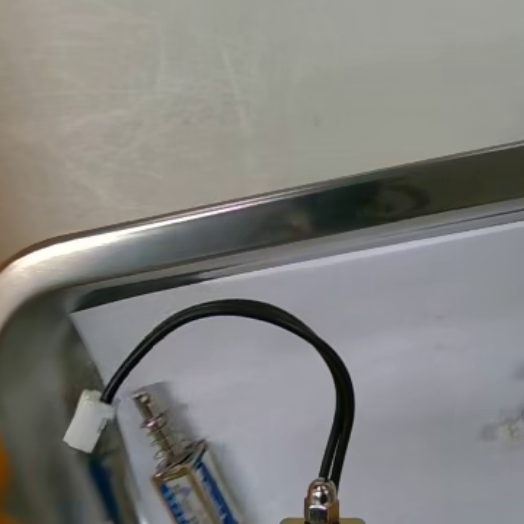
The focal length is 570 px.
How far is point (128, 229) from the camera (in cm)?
13.5
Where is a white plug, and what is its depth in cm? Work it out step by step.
Location: (83, 422)
Opposite edges: (78, 451), (99, 399)
Size in the image = √((99 - 78)² + (451 - 399)²) = 56 px
Actual size ≈ 1.6 cm
Depth = focal length · actual size / size in the image = 570 · 1.6 / 56 = 16.3 cm
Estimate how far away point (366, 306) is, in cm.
16.6
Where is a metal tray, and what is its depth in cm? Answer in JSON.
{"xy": [370, 207], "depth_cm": 13.3}
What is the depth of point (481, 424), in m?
0.173
